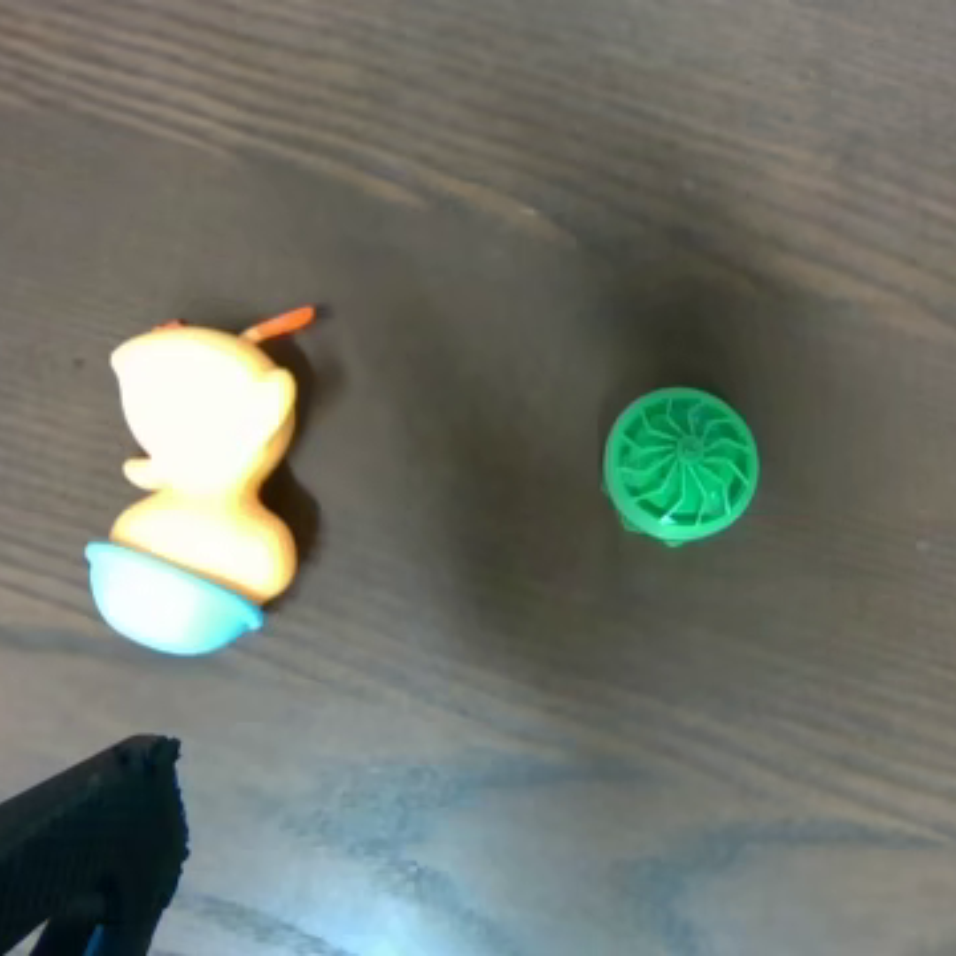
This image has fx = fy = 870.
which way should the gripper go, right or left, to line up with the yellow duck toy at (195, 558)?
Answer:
left
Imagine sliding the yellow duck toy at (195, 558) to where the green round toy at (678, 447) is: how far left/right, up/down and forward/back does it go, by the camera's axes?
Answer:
right by 14.5 centimetres, up by 3.4 centimetres, forward by 3.4 centimetres
